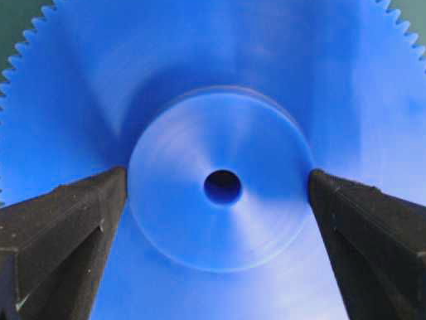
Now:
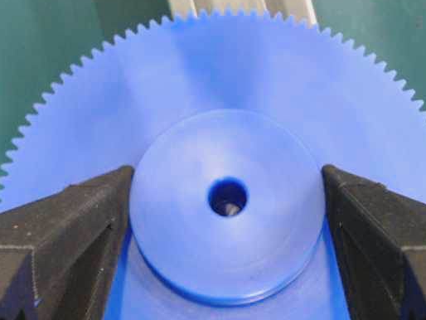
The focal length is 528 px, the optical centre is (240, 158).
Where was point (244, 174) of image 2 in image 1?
moved
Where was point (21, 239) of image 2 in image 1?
on the gripper
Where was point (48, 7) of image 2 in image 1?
out of view
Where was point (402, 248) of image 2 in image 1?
on the gripper
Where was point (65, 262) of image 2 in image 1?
on the gripper
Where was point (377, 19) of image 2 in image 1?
out of view
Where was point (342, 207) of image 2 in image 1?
on the gripper
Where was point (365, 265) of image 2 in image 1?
on the gripper
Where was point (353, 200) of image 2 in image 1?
on the gripper
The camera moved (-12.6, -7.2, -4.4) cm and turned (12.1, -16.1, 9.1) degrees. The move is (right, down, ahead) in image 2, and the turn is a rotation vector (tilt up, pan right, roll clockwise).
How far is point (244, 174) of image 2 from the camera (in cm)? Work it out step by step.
In image 1: it moved, so can't triangulate
Estimated depth ≈ 15.9 cm
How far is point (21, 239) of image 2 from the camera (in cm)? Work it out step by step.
In image 1: it moves with the camera, so can't triangulate
Estimated depth ≈ 10.3 cm
